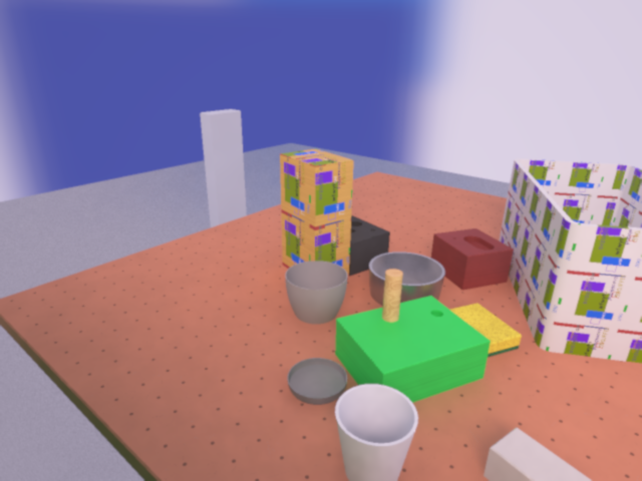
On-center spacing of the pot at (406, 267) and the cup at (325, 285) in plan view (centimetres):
17
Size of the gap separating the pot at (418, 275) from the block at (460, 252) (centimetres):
4
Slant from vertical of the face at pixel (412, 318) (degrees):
90
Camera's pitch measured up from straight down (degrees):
67
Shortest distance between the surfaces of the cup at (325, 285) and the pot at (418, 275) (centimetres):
6
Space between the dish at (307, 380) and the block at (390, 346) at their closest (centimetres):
1
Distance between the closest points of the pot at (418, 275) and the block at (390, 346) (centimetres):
5
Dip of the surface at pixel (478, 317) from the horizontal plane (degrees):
0
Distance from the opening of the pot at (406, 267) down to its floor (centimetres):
5
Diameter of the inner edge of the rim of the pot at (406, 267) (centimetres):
12
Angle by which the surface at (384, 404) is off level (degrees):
81
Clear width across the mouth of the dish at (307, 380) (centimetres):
7
